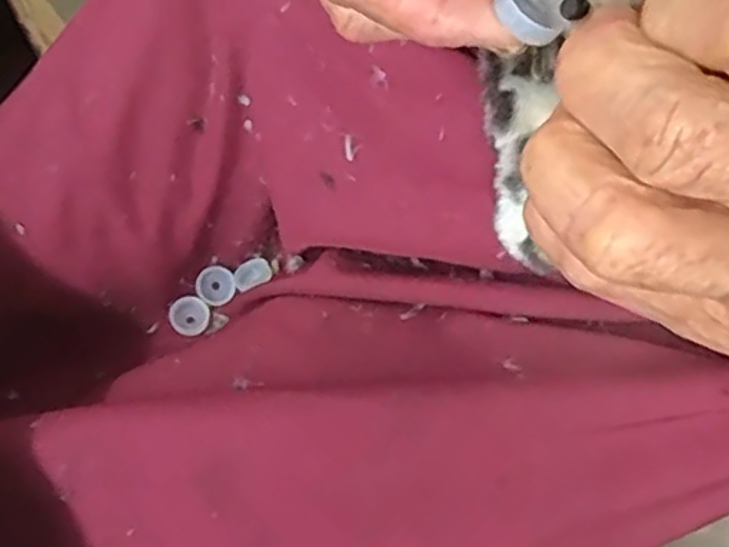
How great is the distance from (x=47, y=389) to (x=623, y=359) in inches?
8.65

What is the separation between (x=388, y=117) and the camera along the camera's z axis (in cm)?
27.3

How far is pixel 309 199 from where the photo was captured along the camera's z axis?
1.001 feet

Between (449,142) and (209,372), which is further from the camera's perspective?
(209,372)

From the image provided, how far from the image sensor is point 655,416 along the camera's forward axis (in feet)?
0.819

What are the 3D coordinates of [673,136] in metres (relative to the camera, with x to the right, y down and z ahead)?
(0.051, -0.023, 0.141)

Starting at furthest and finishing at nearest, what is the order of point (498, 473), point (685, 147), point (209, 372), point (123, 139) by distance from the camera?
point (123, 139), point (209, 372), point (498, 473), point (685, 147)

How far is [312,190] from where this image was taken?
0.303 meters

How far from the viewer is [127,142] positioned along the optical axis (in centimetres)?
32.5

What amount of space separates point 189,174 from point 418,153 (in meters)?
0.108

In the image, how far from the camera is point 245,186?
1.101ft

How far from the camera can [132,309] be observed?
339mm

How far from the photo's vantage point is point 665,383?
24.3cm

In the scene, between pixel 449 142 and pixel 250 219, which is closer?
pixel 449 142

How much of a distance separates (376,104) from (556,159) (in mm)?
125

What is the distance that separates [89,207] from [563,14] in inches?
8.27

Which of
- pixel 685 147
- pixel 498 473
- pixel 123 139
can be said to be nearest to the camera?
pixel 685 147

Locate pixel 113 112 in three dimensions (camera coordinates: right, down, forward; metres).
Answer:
(-0.100, -0.065, 0.324)

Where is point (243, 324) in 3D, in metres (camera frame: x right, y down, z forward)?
(-0.046, 0.020, 0.310)

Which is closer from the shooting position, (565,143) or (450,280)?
(565,143)

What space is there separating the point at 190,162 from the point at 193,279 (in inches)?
2.02

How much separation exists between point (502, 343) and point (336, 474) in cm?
6.8

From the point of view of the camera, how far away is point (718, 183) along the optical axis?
0.144 meters
